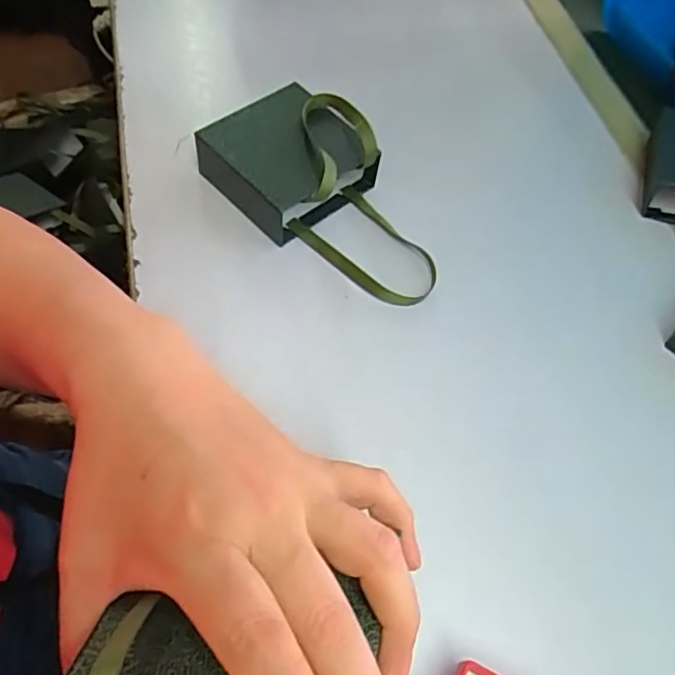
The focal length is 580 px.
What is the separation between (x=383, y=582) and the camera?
19.2cm

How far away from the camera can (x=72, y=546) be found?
20.2 centimetres

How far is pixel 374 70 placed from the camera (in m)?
0.607

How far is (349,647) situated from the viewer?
6.84 inches

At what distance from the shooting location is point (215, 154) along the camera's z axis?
38.1 centimetres

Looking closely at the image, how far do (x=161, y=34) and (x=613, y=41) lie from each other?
458 millimetres

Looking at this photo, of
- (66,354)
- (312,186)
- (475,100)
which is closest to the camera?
(66,354)

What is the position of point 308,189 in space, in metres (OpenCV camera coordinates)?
(-0.018, -0.093, 0.366)

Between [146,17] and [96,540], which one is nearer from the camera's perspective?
[96,540]

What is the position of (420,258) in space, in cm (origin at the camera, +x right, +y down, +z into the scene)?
(5.5, -5.3, 38.9)

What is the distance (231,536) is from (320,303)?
0.225m

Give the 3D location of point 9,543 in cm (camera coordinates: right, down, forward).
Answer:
(-19.8, 12.4, 35.1)

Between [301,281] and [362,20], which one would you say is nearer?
[301,281]

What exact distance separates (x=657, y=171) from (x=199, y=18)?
443mm

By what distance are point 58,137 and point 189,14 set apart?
0.997ft

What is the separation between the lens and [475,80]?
53.2cm

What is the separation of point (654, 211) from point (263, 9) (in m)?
0.406

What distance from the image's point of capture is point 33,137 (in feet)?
2.560

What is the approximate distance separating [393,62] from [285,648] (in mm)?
587

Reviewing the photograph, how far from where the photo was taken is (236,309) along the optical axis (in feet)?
1.332

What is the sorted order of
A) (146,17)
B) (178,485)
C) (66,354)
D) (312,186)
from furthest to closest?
(146,17)
(312,186)
(66,354)
(178,485)

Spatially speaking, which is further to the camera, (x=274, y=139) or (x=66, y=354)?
(x=274, y=139)

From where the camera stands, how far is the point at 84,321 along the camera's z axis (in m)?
0.248
